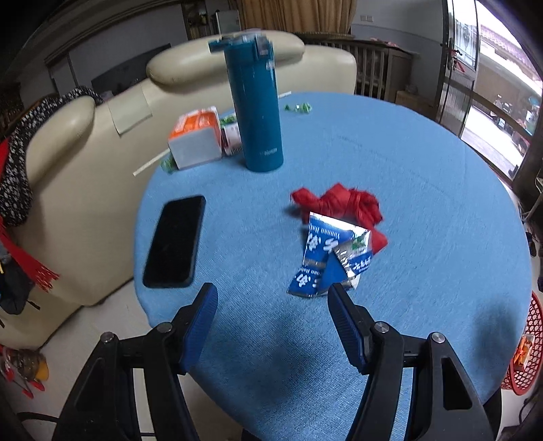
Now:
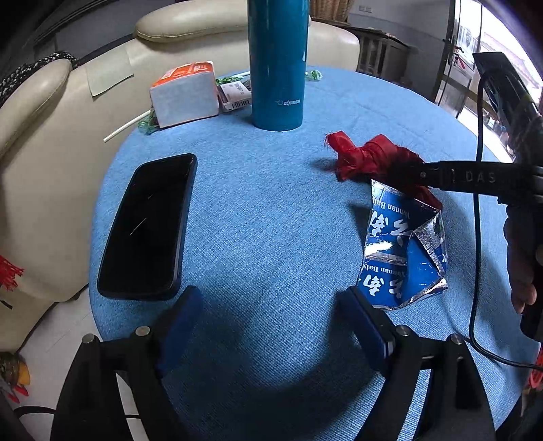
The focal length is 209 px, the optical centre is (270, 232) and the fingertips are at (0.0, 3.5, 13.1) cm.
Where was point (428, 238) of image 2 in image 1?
[345, 252]
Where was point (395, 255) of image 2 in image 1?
[323, 263]
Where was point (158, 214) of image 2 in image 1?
[181, 237]
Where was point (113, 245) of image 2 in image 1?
[152, 255]
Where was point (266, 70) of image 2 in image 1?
[249, 126]
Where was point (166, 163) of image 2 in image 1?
[185, 201]
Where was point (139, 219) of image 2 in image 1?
[169, 240]
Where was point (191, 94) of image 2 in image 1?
[199, 144]
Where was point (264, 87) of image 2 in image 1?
[249, 139]
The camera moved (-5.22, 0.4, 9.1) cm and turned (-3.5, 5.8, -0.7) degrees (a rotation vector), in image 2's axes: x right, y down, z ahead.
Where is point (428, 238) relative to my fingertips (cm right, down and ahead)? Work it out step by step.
Same point in image 1: (345, 252)
Lens distortion: too large to triangulate
Depth ≈ 11.0 cm
Right of the camera ≈ 10.6 cm
Down from the camera ≈ 0.4 cm
Offset = (right, down, depth) − fingertips = (10.6, 0.4, 11.0) − (0.0, 3.5, 13.1) = (10.6, -3.1, -2.1) cm
Is that point where the fingertips would close? no
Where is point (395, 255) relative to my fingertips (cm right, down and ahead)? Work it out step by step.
Same point in image 1: (323, 263)
Lens distortion: too large to triangulate
Depth ≈ 12.4 cm
Right of the camera ≈ 8.5 cm
Down from the camera ≈ 1.5 cm
Offset = (right, down, depth) − fingertips = (8.5, 1.5, 12.4) − (0.0, 3.5, 13.1) = (8.5, -2.0, -0.7) cm
Is that point where the fingertips would close? no
